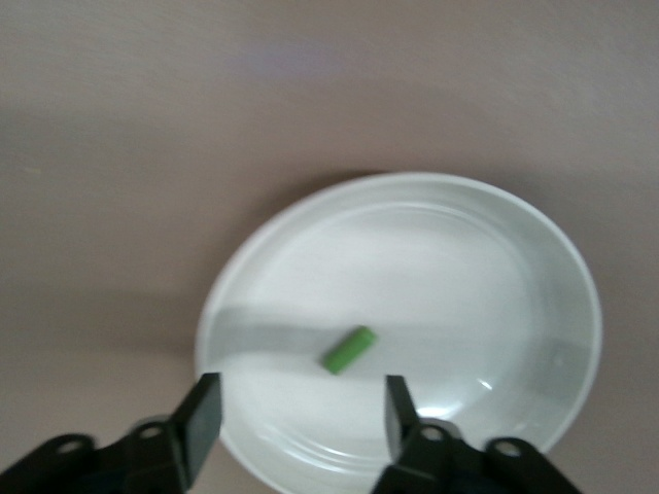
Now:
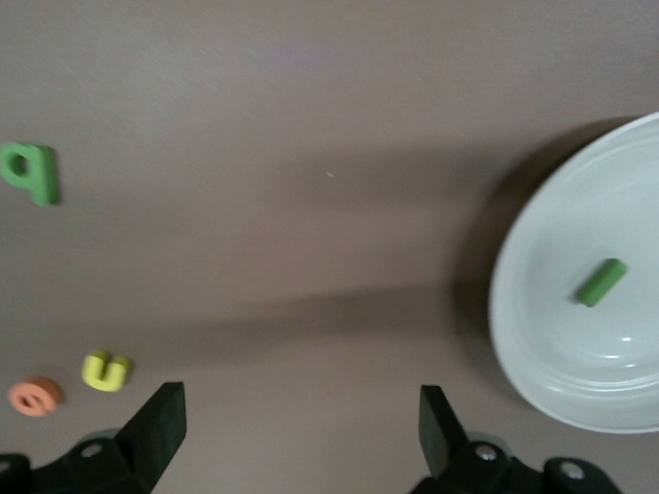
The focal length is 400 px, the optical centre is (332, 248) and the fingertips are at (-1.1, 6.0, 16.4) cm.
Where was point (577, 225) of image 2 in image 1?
[324, 282]
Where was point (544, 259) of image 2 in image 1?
[290, 313]
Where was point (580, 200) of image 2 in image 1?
[327, 254]
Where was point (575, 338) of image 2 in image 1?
[317, 405]
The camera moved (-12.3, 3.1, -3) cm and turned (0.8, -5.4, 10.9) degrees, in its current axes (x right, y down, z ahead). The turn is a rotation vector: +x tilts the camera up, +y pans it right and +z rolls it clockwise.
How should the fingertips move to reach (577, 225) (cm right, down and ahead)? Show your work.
Match in image 1: (324, 282)
Lens distortion: small
Without the rotation = (324, 282) rotated by (-0.8, 5.4, -10.9) degrees = (369, 285)
Parallax in x = 369 − 577 = -208 px
Pixels from centre = 369 − 332 = 37 px
Depth = (focal length × move right − pixels from centre × move ahead) / parallax = (400 × (-12.3) − 37 × (-3)) / (-208) = (-4920 − (-111)) / (-208) = -4809 / (-208) = 23.1 cm
Right of the camera ≈ 14.3 cm
Down from the camera ≈ -1.3 cm
From the fingertips = (right, down, depth) − fingertips = (14.3, -1.3, 23.1) − (-1.1, 6.0, 16.4) = (15.4, -7.3, 6.7) cm
Between the fingers? no
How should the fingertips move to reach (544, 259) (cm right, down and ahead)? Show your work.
Match in image 1: (290, 313)
Lens distortion: small
Without the rotation = (290, 313) rotated by (-0.8, 5.4, -10.9) degrees = (341, 322)
Parallax in x = 341 − 544 = -203 px
Pixels from centre = 341 − 332 = 9 px
Depth = (focal length × move right − pixels from centre × move ahead) / parallax = (400 × (-12.3) − 9 × (-3)) / (-203) = (-4920 − (-27)) / (-203) = -4893 / (-203) = 24.1 cm
Right of the camera = (x − centre x) × depth / focal length = (544 − 332) × 24.1 / 400 = 12.8 cm
Down from the camera = (y − centre y) × depth / focal length = (259 − 248) × 24.1 / 400 = 0.7 cm
From the fingertips = (right, down, depth) − fingertips = (12.8, 0.7, 24.1) − (-1.1, 6.0, 16.4) = (13.9, -5.3, 7.7) cm
Between the fingers? no
